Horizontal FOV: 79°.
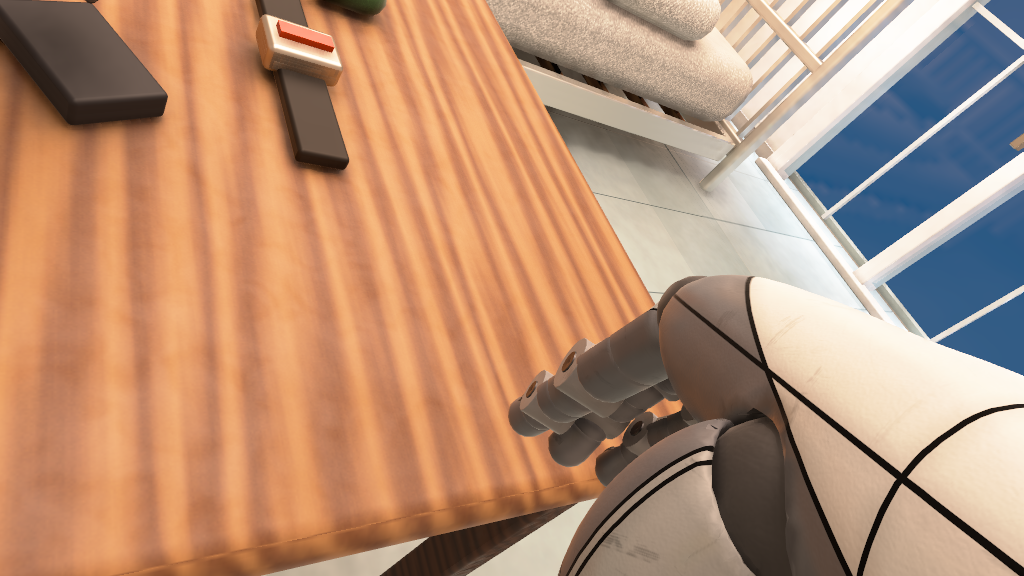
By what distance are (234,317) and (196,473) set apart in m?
0.103

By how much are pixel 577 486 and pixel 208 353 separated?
271 mm

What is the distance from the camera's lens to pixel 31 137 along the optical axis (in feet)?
1.274

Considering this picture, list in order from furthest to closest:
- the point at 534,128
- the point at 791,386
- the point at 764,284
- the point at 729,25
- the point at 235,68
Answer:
the point at 729,25
the point at 534,128
the point at 235,68
the point at 764,284
the point at 791,386

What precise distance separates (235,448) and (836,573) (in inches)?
13.32

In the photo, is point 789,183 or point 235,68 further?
point 789,183

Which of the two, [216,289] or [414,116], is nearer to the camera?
[216,289]

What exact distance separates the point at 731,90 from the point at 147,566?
9.743 feet

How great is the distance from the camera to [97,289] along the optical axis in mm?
353

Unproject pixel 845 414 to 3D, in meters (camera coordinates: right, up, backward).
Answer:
(0.038, -0.014, -0.071)

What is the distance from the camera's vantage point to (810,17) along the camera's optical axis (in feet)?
13.218

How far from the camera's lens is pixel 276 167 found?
49.1 centimetres

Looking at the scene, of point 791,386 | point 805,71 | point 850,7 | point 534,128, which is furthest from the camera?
point 850,7

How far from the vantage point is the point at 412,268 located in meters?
0.506

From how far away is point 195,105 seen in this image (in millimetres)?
484

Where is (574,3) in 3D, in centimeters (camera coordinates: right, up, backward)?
(21.5, 97.8, -215.7)

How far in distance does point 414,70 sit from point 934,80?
4.126 meters

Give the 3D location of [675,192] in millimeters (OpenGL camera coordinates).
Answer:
(789, 461, -3028)

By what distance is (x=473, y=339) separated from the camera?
19.49 inches

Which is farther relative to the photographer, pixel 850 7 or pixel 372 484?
pixel 850 7

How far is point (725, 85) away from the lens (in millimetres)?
2787

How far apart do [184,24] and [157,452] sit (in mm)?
390

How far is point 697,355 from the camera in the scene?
0.353 ft
